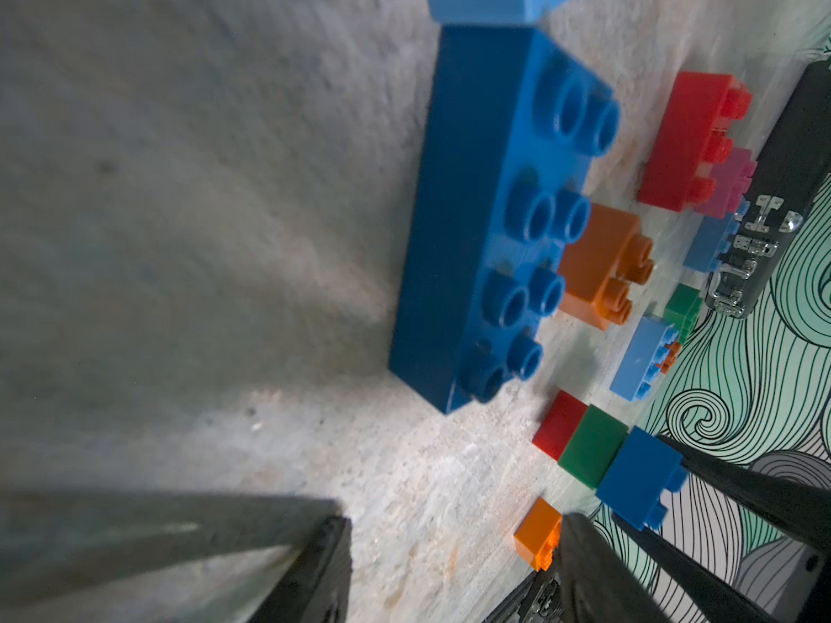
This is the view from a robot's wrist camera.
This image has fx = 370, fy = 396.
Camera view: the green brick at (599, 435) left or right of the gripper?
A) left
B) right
B) right
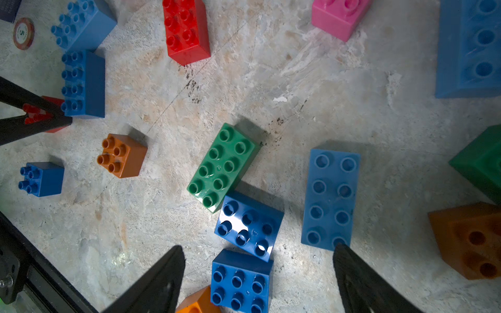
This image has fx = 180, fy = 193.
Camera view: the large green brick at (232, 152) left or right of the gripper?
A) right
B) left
B) left
